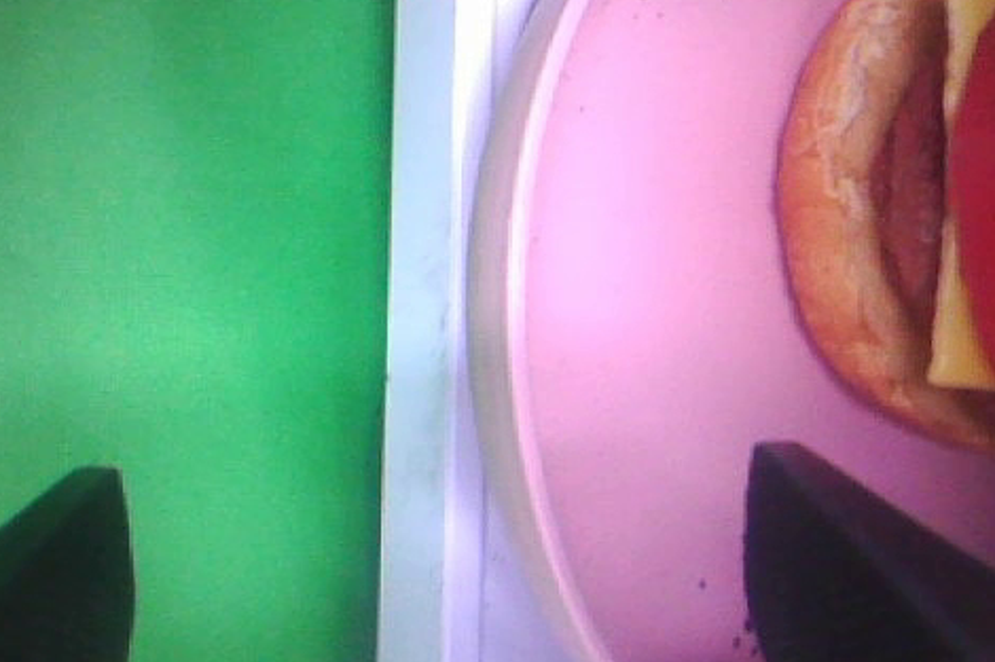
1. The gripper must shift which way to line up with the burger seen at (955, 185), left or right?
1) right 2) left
1) right
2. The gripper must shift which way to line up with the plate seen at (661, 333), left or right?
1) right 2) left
1) right
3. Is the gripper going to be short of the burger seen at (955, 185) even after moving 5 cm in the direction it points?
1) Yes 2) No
1) Yes
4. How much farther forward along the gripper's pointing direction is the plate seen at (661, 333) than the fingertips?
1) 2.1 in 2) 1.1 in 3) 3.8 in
3) 3.8 in
